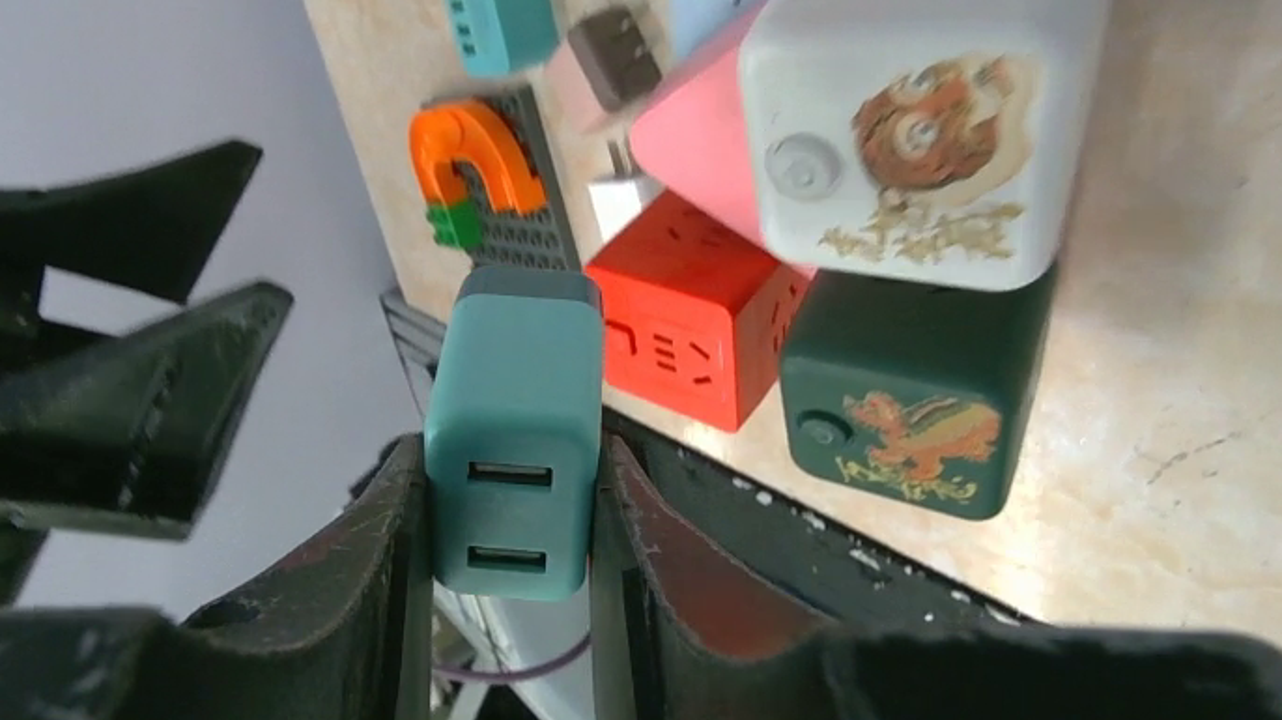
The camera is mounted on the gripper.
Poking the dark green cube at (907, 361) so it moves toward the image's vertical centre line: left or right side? Right
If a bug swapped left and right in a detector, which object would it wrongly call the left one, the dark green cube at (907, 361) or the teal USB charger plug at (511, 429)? The dark green cube
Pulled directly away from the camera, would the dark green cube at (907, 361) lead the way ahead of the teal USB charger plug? Yes
